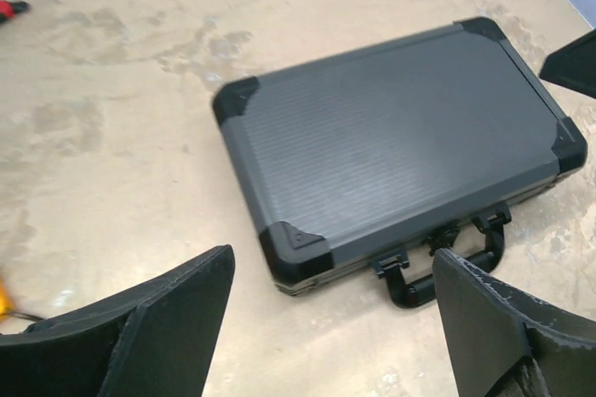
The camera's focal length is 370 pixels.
does the black case located at <392, 138> fall within 40 cm of gripper tips
Answer yes or no. yes
